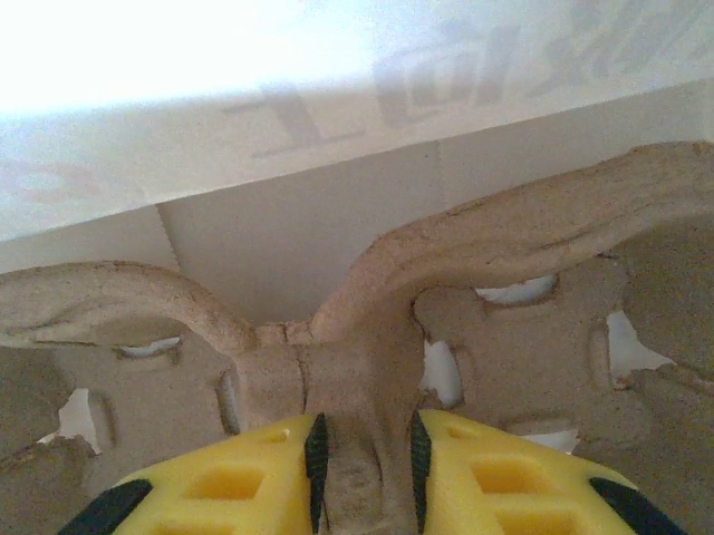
3D distance between the surface at column 681, row 35 and the surface at column 224, row 317: 4.9 inches.
the surface at column 639, row 318 vs the surface at column 224, row 317 closest: The surface at column 224, row 317.
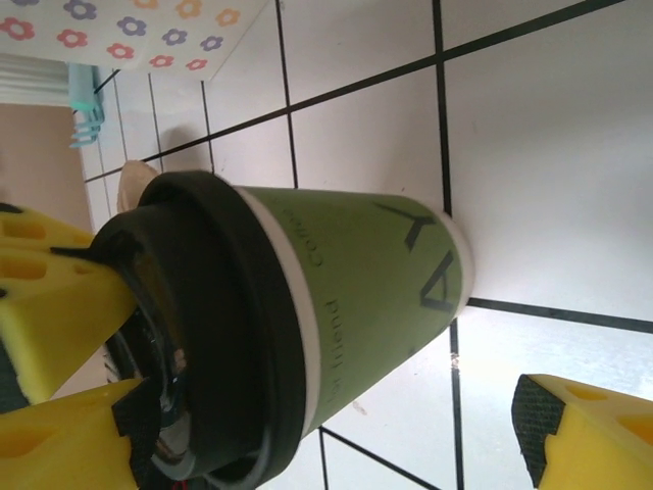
3D distance between the surface at column 578, row 308 and the surface at column 172, row 407: 5.2 inches.
the surface at column 475, row 39 vs the surface at column 334, row 98 closest: The surface at column 475, row 39.
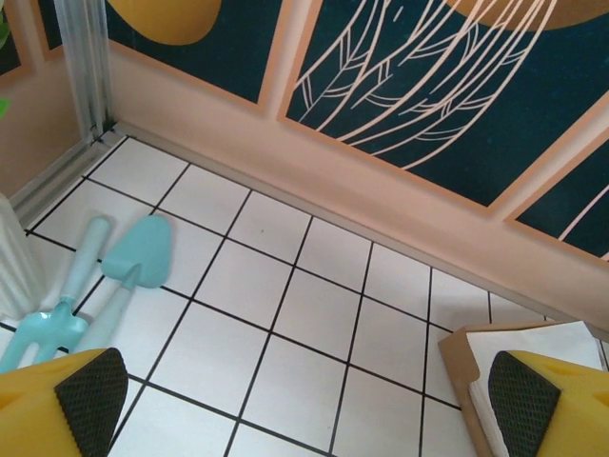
3D distance between the surface at column 540, row 84 and the surface at column 577, row 33: 2.0 inches.
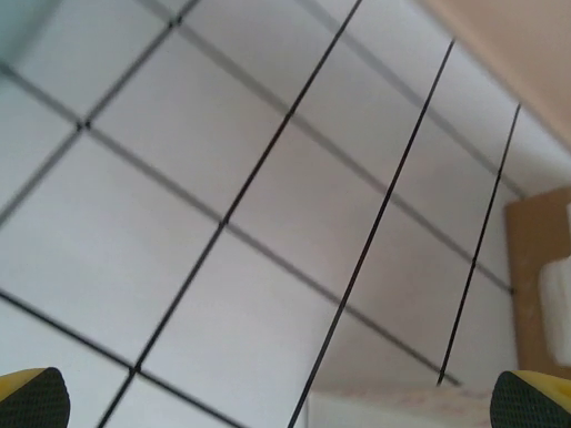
3D distance between the surface at column 519, row 289 and the surface at column 64, row 6: 15.8 inches.
